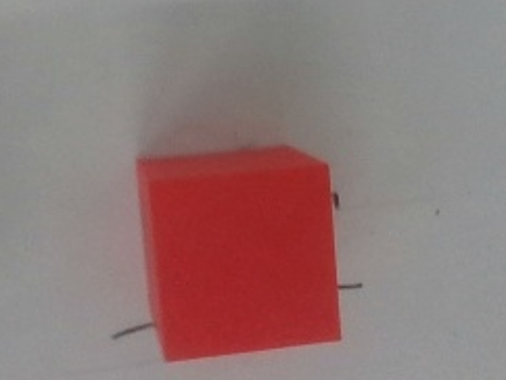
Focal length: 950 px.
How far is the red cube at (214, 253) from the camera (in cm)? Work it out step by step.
True span ≈ 4.8 cm
Endpoints: (147, 261), (336, 241)
Span in the image = sqrt((336 - 147)^2 + (261 - 241)^2) = 190 px
Depth = focal length * true span / span in the image = 950 * 4.8 / 190 = 24.0 cm
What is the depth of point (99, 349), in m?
0.297
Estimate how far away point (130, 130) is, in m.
0.294
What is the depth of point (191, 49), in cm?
29.6
